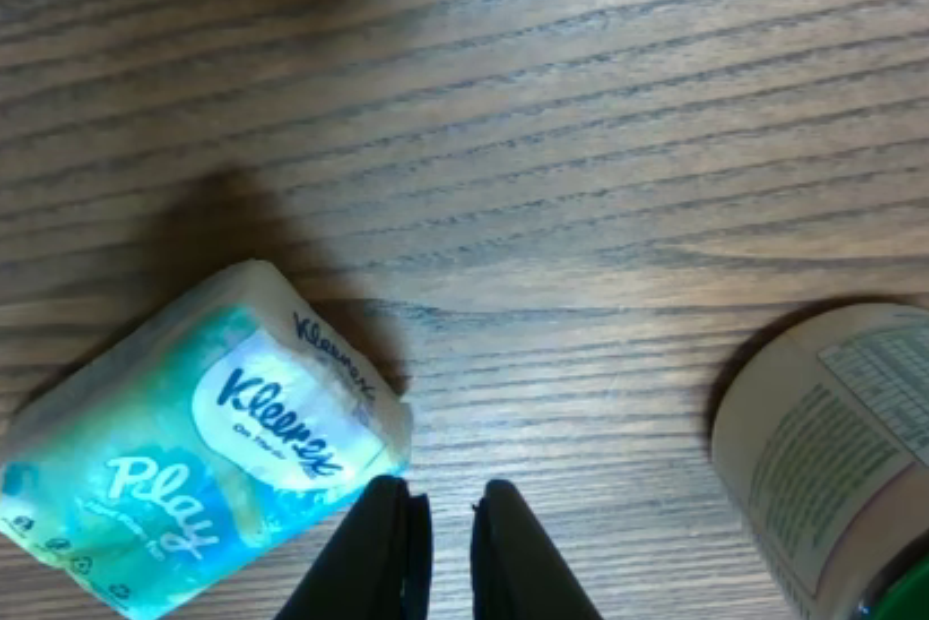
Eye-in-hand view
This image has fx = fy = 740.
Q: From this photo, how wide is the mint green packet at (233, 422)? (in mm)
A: about 52 mm
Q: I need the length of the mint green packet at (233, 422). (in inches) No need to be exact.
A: about 3 in
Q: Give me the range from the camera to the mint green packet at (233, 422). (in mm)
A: about 135 mm
